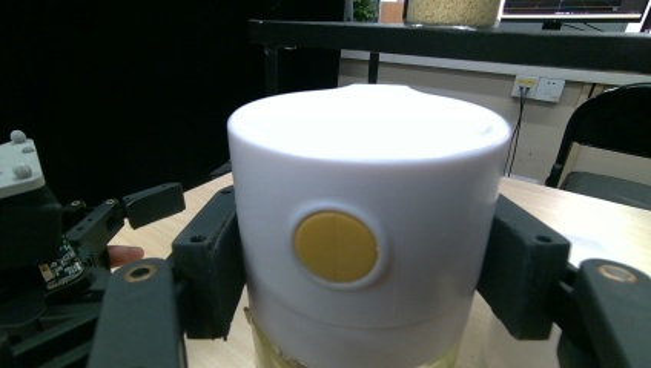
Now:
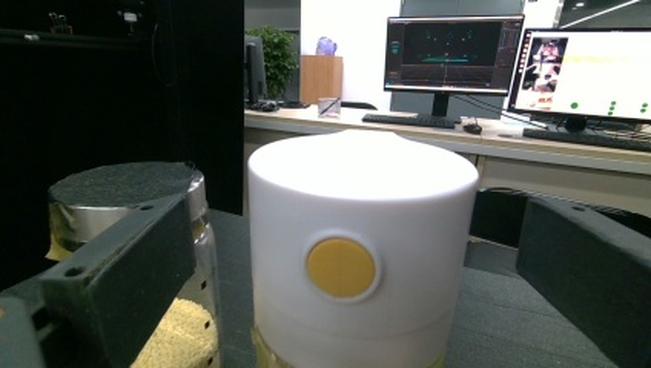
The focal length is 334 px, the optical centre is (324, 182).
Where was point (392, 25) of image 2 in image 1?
out of view
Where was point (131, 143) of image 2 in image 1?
[236, 63]
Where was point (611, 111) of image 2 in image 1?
out of view
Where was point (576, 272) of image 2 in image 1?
on the gripper
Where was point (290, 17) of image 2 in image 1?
out of view
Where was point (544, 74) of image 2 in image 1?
out of view
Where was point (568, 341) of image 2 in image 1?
out of view
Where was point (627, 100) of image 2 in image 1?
out of view
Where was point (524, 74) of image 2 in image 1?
out of view
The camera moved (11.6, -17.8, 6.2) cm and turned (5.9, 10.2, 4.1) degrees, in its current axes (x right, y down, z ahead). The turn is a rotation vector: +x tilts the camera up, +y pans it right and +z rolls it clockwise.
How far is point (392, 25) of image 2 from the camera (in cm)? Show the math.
Match in image 1: out of view, so can't triangulate
Depth by eye ~ 160.4 cm
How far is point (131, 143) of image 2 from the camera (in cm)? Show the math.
Match in image 1: (236, 63)
Lens distortion: small
With the camera's turn undone = (236, 63) rotated by (-5.9, -10.2, -4.1) degrees = (165, 103)
Shift in y = 103 - 143 = -40 px
Pixels from centre = 103 - 182 = -79 px
Depth = (focal length * move down - pixels from centre * move ahead) / shift = (334 * (-17.8) - (-79) * 6.2) / (-40) = (-5945.2 - (-489.8)) / (-40) = -5455.4 / (-40) = 136.4 cm
